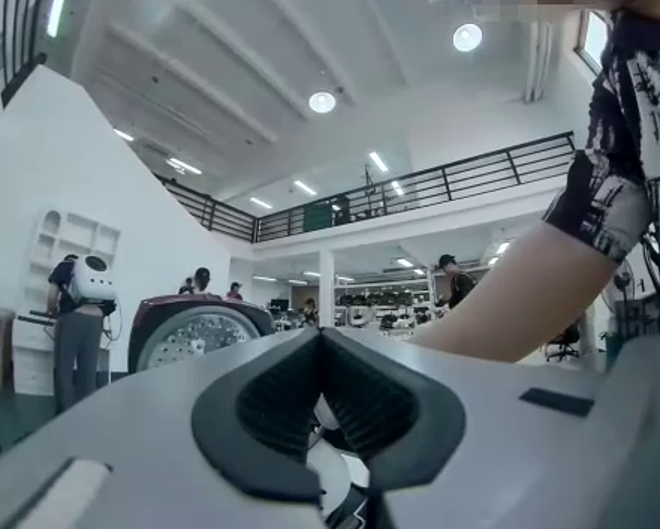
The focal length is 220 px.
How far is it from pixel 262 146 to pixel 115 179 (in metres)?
5.34

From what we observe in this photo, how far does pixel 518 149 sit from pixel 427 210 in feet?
6.98

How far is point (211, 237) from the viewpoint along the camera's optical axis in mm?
3714

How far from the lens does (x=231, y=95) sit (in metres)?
4.65

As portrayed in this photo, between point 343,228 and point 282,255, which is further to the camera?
point 282,255

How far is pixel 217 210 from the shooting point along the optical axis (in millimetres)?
5527

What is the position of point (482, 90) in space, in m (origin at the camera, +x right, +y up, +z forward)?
(3.691, 3.828, 3.757)

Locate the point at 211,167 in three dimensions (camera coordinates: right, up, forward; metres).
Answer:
(-4.590, 3.634, 7.489)

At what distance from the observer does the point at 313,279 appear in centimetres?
874.7

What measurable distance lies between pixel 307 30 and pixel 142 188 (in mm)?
4282

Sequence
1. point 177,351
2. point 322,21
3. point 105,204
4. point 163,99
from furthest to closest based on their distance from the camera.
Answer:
point 163,99 → point 322,21 → point 105,204 → point 177,351

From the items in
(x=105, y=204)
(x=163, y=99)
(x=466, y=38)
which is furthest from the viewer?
(x=163, y=99)

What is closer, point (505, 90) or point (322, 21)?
point (322, 21)

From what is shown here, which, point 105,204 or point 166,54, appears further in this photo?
point 166,54

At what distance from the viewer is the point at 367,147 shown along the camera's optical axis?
531.5cm

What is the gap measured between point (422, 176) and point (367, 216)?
5.019 feet

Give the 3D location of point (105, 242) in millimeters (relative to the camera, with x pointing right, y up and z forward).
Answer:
(-2798, 141, 2100)

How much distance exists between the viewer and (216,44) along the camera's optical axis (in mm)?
3163

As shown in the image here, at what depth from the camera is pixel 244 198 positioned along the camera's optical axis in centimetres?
879.2

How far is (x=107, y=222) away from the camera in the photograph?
211.1 centimetres

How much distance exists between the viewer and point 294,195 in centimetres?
882.2

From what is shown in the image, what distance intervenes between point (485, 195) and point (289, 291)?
7.92m

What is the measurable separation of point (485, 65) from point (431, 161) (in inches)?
115.66
